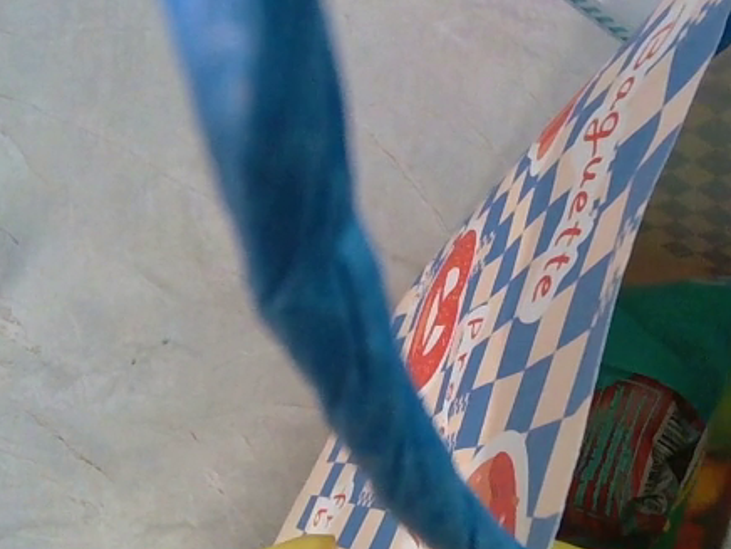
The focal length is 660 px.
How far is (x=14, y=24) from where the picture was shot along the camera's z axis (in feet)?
1.10

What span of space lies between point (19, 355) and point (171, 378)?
0.06 m

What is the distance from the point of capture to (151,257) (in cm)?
32.2

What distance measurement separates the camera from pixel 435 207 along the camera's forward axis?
378 mm

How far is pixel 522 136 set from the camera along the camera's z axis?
41.3 centimetres

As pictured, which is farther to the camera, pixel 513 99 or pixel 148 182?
pixel 513 99

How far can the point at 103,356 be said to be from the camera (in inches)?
11.90

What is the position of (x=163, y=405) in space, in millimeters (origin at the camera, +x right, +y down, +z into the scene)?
(-92, 60, 303)

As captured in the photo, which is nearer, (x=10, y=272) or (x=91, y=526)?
(x=91, y=526)

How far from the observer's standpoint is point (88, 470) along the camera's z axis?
0.29 meters

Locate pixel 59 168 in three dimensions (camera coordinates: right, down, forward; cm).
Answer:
(-14.2, -4.9, 32.2)

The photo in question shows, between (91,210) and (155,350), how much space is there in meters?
0.07

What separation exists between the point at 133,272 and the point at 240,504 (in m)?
0.12

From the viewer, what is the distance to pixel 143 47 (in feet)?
1.16

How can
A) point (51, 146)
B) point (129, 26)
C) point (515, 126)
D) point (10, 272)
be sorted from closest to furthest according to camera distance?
point (10, 272) → point (51, 146) → point (129, 26) → point (515, 126)

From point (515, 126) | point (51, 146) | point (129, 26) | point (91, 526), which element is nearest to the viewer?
point (91, 526)

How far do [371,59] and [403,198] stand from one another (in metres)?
0.09

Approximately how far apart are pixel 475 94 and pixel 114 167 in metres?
0.21

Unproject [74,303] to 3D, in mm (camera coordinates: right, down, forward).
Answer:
(-130, 13, 306)

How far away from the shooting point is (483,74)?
41.8 cm

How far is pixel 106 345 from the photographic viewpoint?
304mm

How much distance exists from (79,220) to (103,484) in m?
0.12
